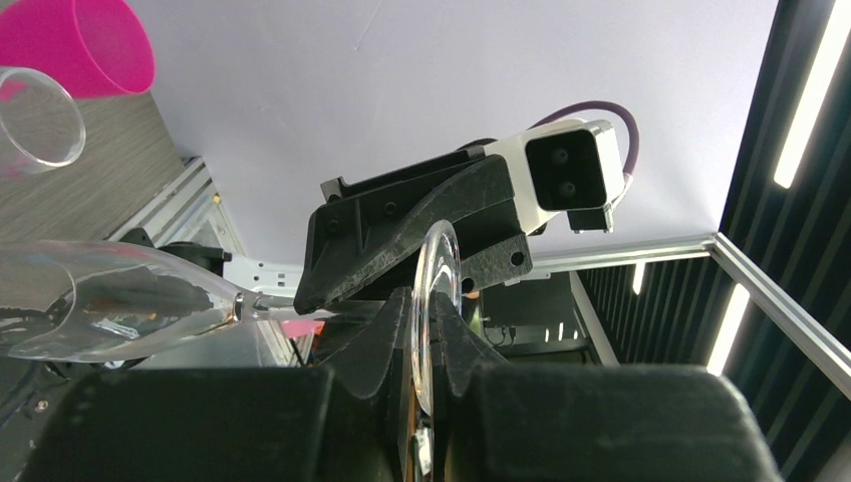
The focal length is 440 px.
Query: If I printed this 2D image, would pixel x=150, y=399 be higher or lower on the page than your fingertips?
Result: Pixel x=150, y=399 is lower in the 2D image.
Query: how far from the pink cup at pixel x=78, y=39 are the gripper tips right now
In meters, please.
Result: The Euclidean distance from the gripper fingertips to the pink cup at pixel x=78, y=39 is 0.341 m.
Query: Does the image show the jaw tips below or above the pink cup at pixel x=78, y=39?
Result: The jaw tips appear below the pink cup at pixel x=78, y=39 in the image.
